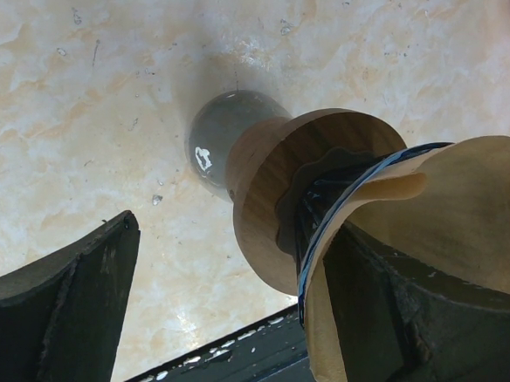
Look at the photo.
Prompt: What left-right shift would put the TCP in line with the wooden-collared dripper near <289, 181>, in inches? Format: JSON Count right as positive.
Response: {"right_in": 1.1}

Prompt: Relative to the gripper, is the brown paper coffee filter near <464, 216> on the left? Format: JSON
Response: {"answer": false}

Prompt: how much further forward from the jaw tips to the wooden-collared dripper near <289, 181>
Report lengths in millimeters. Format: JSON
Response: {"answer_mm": 25}

